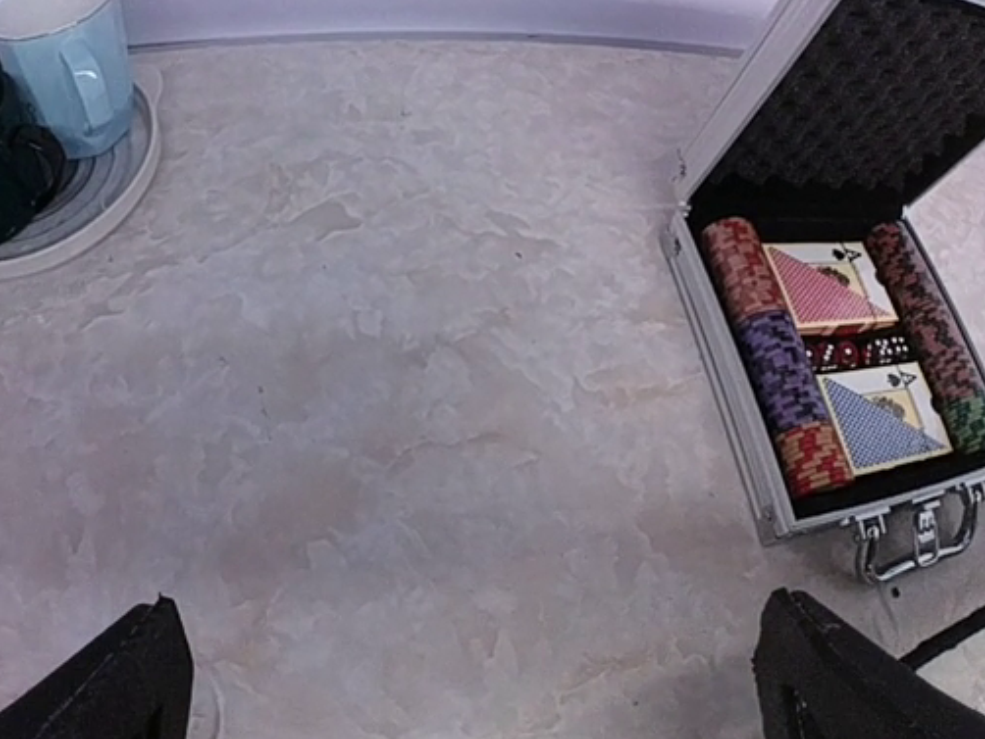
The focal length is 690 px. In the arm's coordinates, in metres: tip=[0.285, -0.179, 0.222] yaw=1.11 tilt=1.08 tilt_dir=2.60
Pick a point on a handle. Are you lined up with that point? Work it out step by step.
Handle: pixel (81, 65)
Spot straight below the gripper: (396, 703)
Offset right in the picture ≈ -0.191 m
Offset up in the picture ≈ 0.281 m
Picture right, in the arm's axes = (cos(yaw), sin(yaw)) = (cos(1.11), sin(1.11)) = (0.445, 0.896)
Picture up, in the arm's axes = (-sin(yaw), cos(yaw)) = (-0.896, 0.445)
Move = offset right × picture right + offset up × picture up = -0.191 × (0.445, 0.896) + 0.281 × (-0.896, 0.445) = (-0.337, -0.046) m
Target = tip + move = (0.285, -0.179) + (-0.337, -0.046) = (-0.052, -0.225) m
Distance to move = √((-0.337)² + (-0.046)²) = 0.340 m
Lined up (within 0.02 m)? 0.340 ≥ 0.02, so no
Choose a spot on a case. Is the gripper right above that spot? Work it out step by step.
Case: pixel (897, 51)
Spot straight below the gripper: (396, 703)
Offset right in the picture ≈ 0.239 m
Offset up in the picture ≈ 0.266 m
Picture right, in the arm's axes = (cos(yaw), sin(yaw)) = (cos(1.11), sin(1.11)) = (0.445, 0.896)
Picture up, in the arm's axes = (-sin(yaw), cos(yaw)) = (-0.896, 0.445)
Move = offset right × picture right + offset up × picture up = 0.239 × (0.445, 0.896) + 0.266 × (-0.896, 0.445) = (-0.132, 0.333) m
Target = tip + move = (0.285, -0.179) + (-0.132, 0.333) = (0.153, 0.154) m
Distance to move = √((-0.132)² + 0.333²) = 0.358 m
Lined up (within 0.02 m)? 0.358 ≥ 0.02, so no
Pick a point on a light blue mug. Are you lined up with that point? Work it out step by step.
Light blue mug: pixel (51, 6)
Spot straight below the gripper: (396, 703)
Offset right in the picture ≈ -0.241 m
Offset up in the picture ≈ 0.347 m
Picture right, in the arm's axes = (cos(yaw), sin(yaw)) = (cos(1.11), sin(1.11)) = (0.445, 0.896)
Picture up, in the arm's axes = (-sin(yaw), cos(yaw)) = (-0.896, 0.445)
Move = offset right × picture right + offset up × picture up = -0.241 × (0.445, 0.896) + 0.347 × (-0.896, 0.445) = (-0.418, -0.062) m
Target = tip + move = (0.285, -0.179) + (-0.418, -0.062) = (-0.133, -0.241) m
Distance to move = √((-0.418)² + (-0.062)²) = 0.423 m
Lined up (within 0.02 m)? 0.423 ≥ 0.02, so no
